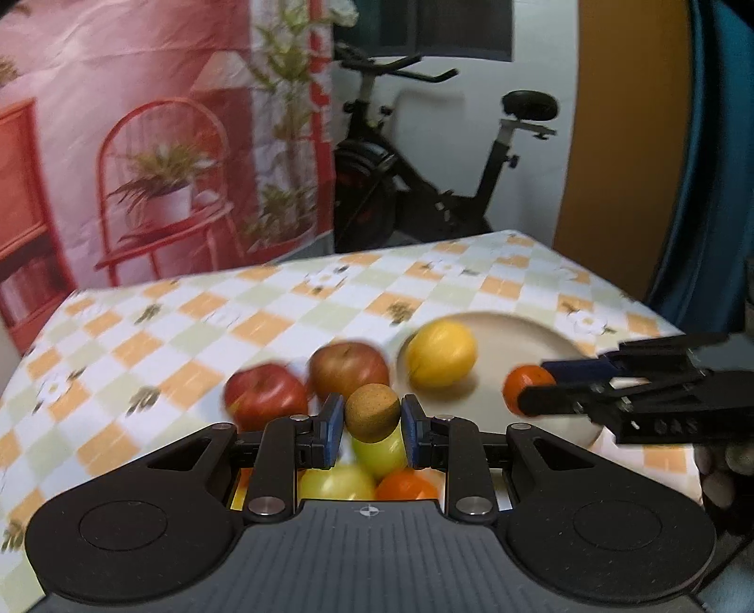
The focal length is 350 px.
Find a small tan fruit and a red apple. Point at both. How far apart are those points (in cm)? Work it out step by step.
Small tan fruit: at (372, 407), depth ≈ 15.7 cm
Red apple: at (265, 392), depth ≈ 23.4 cm
Gap across the image ≈ 7.5 cm
Depth gap = 23.4 - 15.7 = 7.7 cm
Distance = sqrt(gap across the image^2 + depth gap^2) = sqrt(7.5^2 + 7.7^2) = 10.7 cm
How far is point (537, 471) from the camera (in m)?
0.069
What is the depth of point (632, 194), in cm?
66.8
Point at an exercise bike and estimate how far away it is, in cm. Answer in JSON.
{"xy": [370, 203], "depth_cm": 143.5}
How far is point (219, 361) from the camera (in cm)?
34.2
